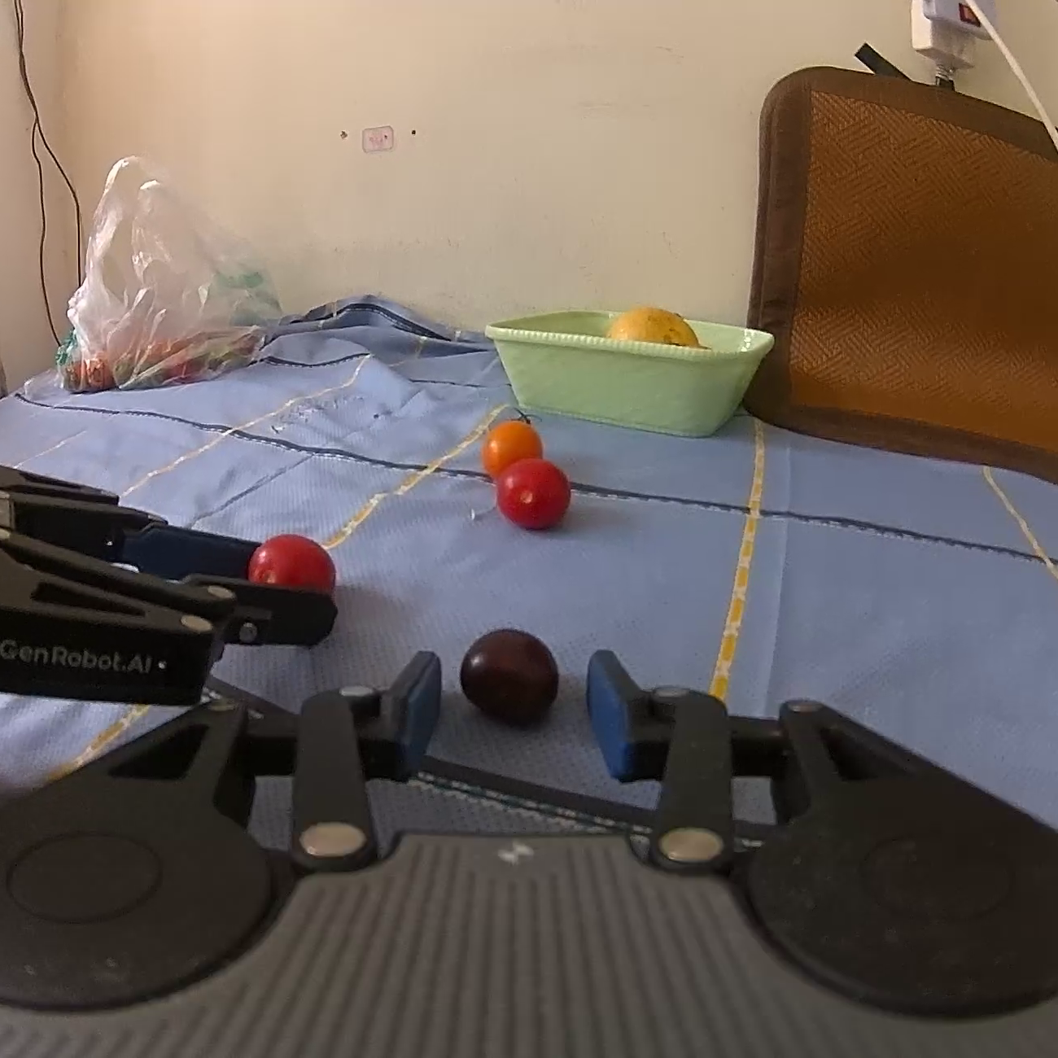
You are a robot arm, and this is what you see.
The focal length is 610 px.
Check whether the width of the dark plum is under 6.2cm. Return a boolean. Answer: true
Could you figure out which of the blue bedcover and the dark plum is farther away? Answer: blue bedcover
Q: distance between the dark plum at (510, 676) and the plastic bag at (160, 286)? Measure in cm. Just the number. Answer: 52.7
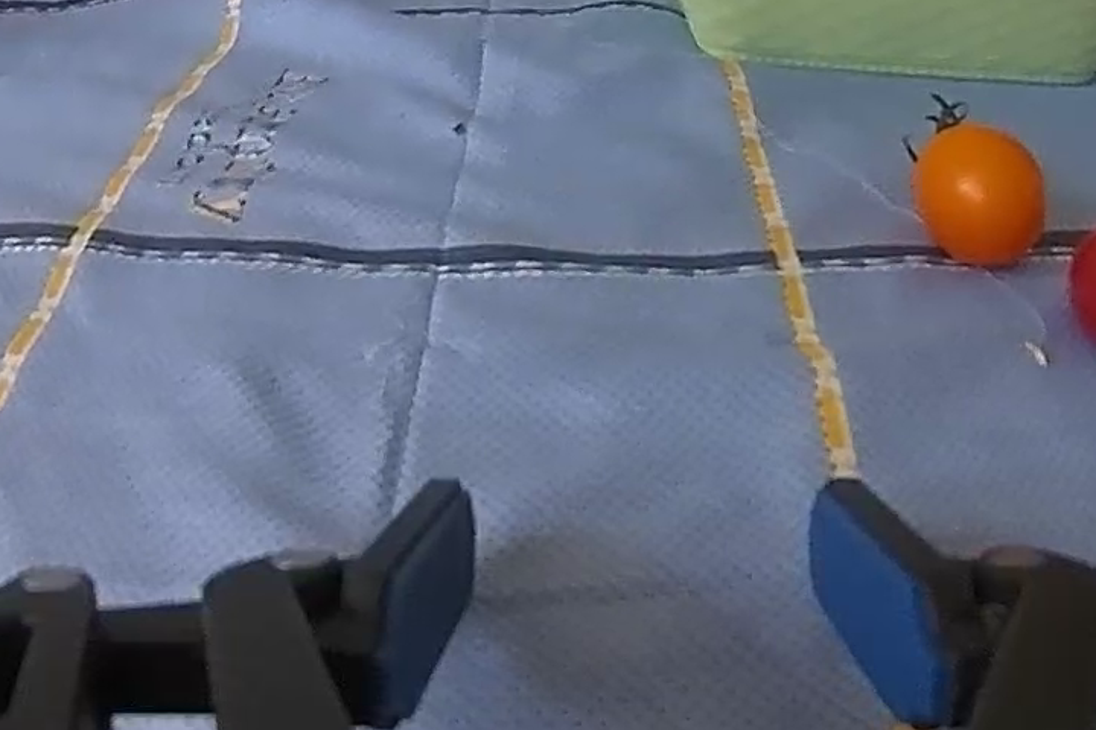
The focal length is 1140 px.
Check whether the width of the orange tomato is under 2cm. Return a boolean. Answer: false
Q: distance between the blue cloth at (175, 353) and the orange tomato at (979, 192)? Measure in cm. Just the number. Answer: 16.1
